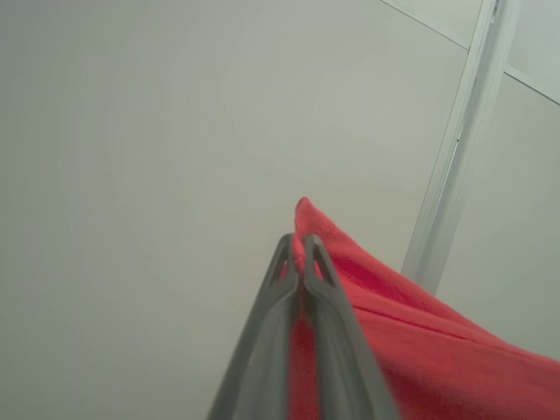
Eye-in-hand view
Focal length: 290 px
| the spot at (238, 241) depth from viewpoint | 40.4cm |
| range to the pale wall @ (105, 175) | 38.2cm |
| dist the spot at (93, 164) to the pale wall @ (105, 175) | 2.0cm |
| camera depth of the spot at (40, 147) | 37.3cm |
